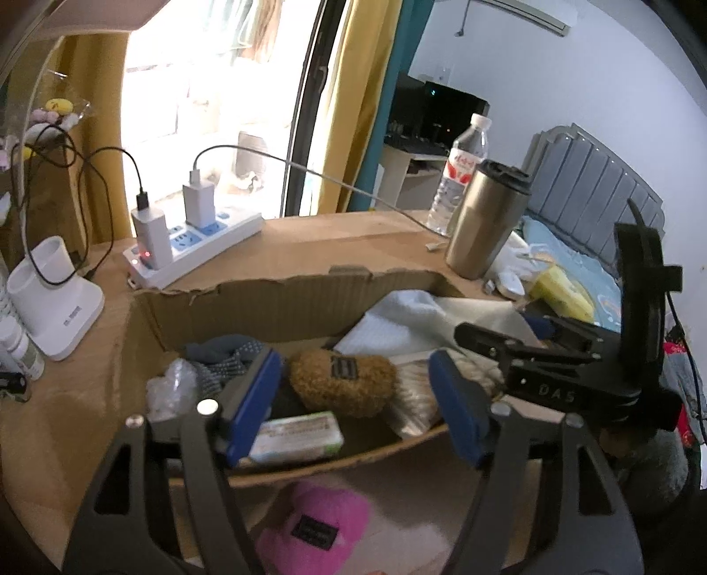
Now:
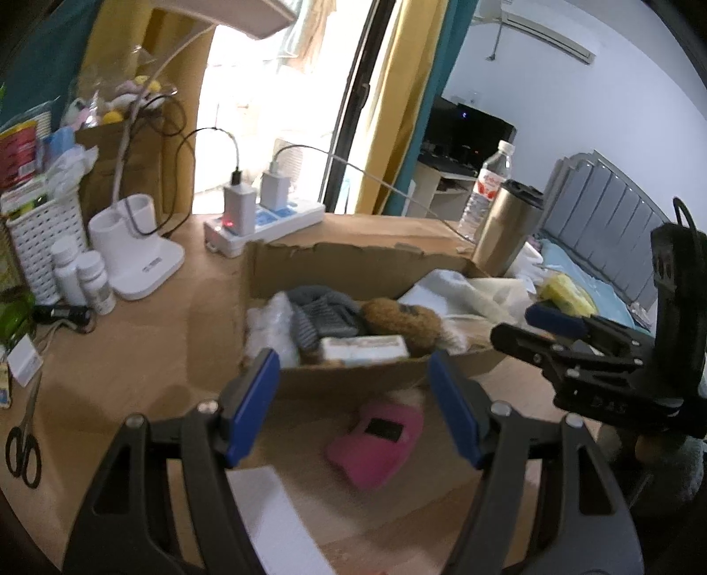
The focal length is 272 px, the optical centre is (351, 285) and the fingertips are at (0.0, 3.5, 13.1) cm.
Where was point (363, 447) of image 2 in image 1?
[294, 552]
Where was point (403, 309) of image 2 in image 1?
[337, 370]
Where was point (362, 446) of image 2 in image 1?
[293, 550]
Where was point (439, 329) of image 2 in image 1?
[392, 389]
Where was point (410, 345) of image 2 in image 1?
[345, 425]
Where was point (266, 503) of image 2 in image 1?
out of view
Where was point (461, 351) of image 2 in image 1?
[420, 424]
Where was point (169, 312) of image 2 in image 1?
[91, 373]
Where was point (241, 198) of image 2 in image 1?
[147, 227]
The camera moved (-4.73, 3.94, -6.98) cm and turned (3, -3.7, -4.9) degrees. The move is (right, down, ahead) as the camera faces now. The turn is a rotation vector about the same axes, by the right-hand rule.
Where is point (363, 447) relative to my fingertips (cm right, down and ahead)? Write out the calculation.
In image 1: (294, 552)
Lens distortion: too large to triangulate
Depth by eye ≈ 15.2 cm
Right of the camera ≈ 0.8 cm
Down from the camera ≈ 10.4 cm
Offset = (right, down, depth) - fingertips = (0.8, 10.4, 15.2) - (0.0, 3.5, 13.1) = (0.8, 6.9, 2.1) cm
If I closed now, would that point be between the fingertips? no
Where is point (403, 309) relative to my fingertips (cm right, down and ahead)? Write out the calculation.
In image 1: (337, 370)
Lens distortion: small
With the camera's turn undone = (337, 370) rotated by (-3, 3.7, 4.9) degrees = (347, 385)
Parallax in y = 385 - 309 = 76 px
Pixels from centre = 385 - 285 = 100 px
Depth = (focal length × move down - pixels from centre × move ahead) / parallax = (272 × 3.94 - 100 × (-6.98)) / 76 = (1071.68 - (-698)) / 76 = 1769.68 / 76 = 23.3 cm
Right of the camera = (x - centre x) × depth / focal length = (403 - 351) × 23.3 / 272 = 4.5 cm
Down from the camera = (y - centre y) × depth / focal length = (309 - 285) × 23.3 / 272 = 2.1 cm
Offset = (right, down, depth) - fingertips = (4.5, 2.1, 23.3) - (0.0, 3.5, 13.1) = (4.5, -1.4, 10.2) cm
If I closed now, would that point be between the fingertips? no
